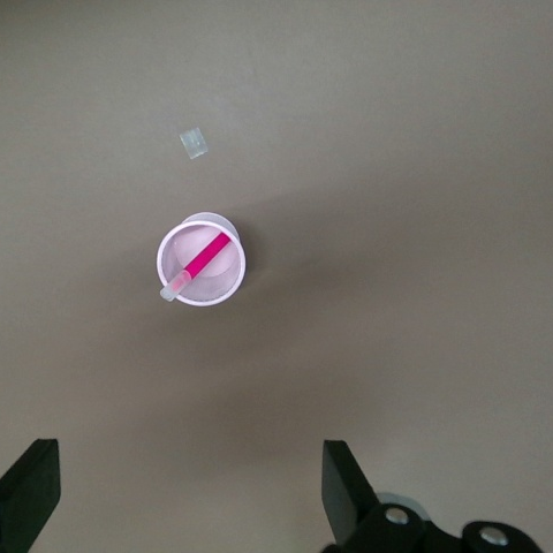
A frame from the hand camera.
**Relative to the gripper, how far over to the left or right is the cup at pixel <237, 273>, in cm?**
2.7 to the right

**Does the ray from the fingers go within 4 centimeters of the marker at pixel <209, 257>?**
no

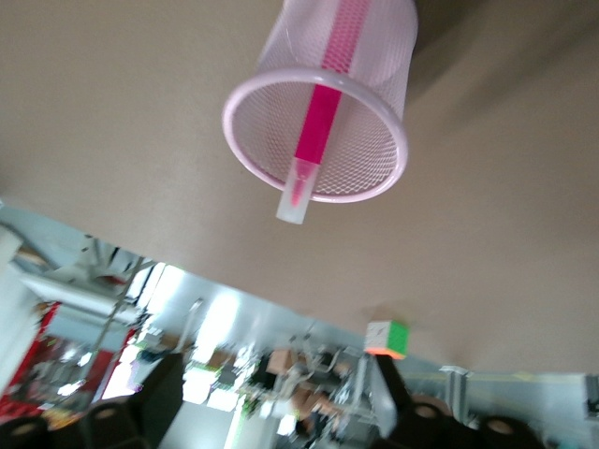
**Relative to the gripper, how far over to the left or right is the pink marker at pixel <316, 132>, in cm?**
1.8 to the right

